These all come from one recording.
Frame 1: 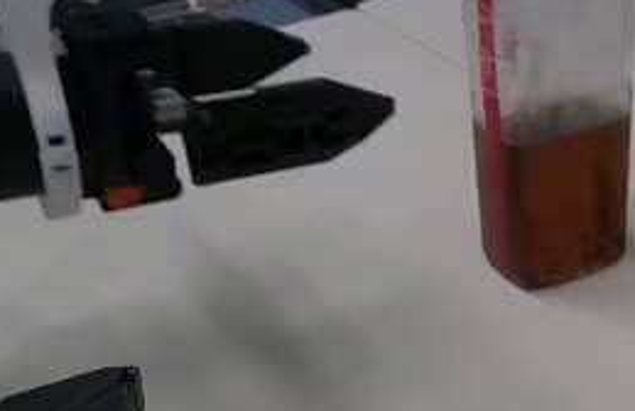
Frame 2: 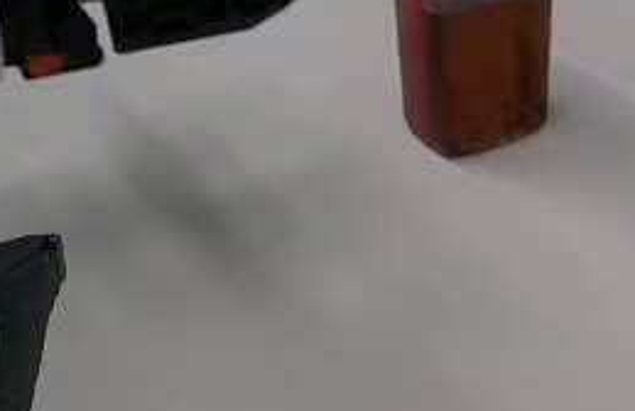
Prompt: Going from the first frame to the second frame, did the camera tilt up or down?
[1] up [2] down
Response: 2

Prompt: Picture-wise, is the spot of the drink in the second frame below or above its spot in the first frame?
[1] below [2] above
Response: 2

